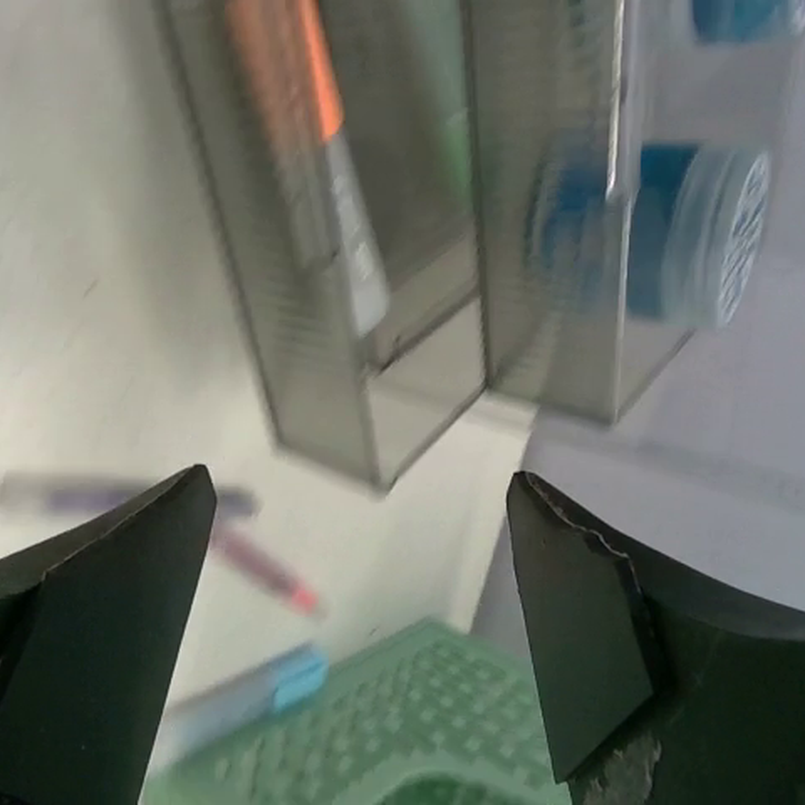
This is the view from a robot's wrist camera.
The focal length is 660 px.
Q1. Suppose the blue-capped pen @ [244, 695] gets nudged to the right in the picture; would it end up more centred?
[A] no
[B] yes
A1. [B]

Q2. The blue-capped pen @ [244, 695] should sit in the middle of the final image. Trimming is not allowed, only adding canvas: which side, left or right?
[A] left
[B] right
A2. [A]

Q3. Suppose the image is a map with north at the top. Is the blue-capped pen @ [244, 695] north of the pink-tipped pen @ [237, 555]?
[A] yes
[B] no
A3. [B]

